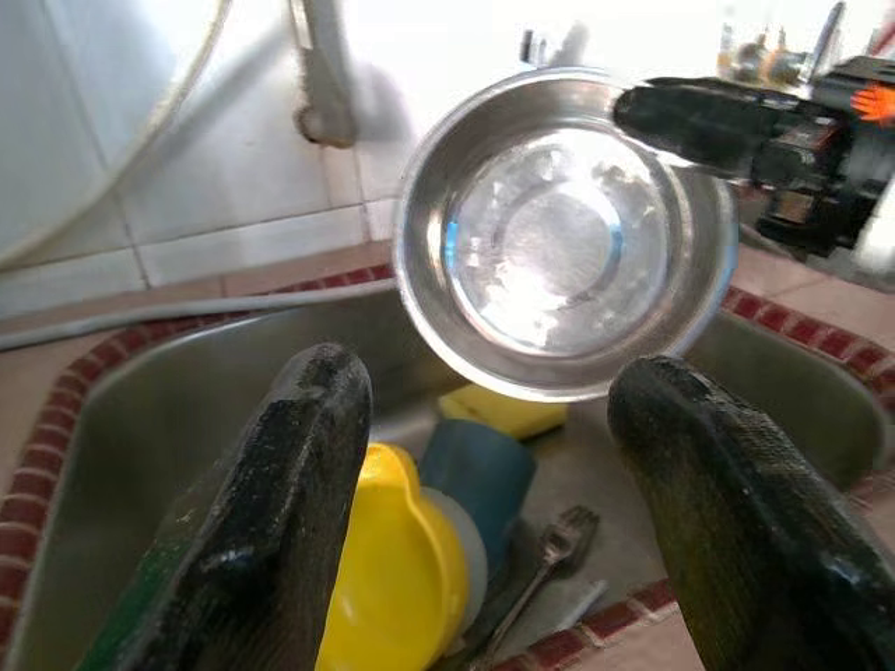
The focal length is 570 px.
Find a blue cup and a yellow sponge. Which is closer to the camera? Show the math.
Blue cup: at (473, 462), depth ≈ 38.1 cm
Yellow sponge: at (518, 418), depth ≈ 48.4 cm
Comparison: 38.1 < 48.4
Answer: blue cup
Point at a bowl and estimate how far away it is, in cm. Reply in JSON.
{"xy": [561, 255], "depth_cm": 26.5}
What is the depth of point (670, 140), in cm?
21.1
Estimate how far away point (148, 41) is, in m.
0.394
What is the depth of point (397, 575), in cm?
29.6
